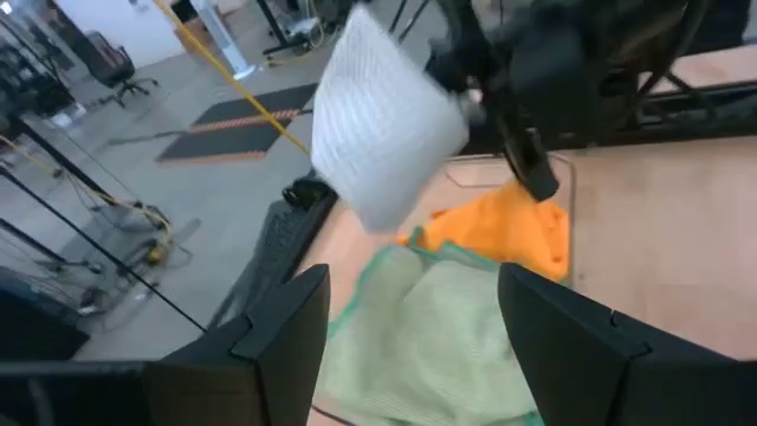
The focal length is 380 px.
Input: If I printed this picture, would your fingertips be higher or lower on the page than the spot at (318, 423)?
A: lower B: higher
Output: B
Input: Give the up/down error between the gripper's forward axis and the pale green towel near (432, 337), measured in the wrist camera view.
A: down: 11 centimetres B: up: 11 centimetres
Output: A
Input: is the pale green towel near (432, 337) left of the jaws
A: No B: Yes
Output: A
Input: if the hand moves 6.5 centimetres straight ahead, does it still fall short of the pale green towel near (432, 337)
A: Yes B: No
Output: A
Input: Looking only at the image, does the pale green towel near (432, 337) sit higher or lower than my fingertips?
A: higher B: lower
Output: B
